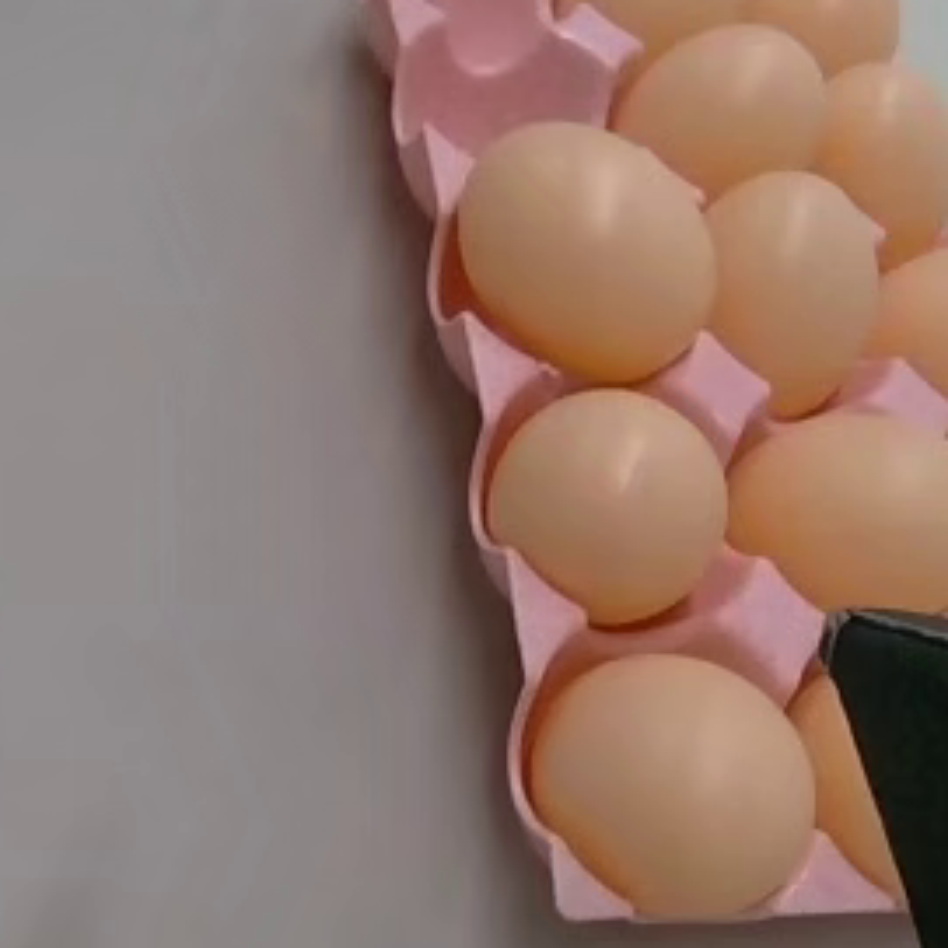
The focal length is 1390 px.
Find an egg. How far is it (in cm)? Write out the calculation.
Position in the image: (669, 774)
Edges: (573, 678), (779, 883)
Apparent size = √((779 − 573)² + (883 − 678)²) = 291 px
Actual size ≈ 4.2 cm
Distance from the camera = focal length × actual size ÷ apparent size = 1390 × 4.2 ÷ 291 = 20.1 cm
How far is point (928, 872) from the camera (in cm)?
9.0
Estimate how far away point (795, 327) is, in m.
0.255
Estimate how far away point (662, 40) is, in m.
0.298
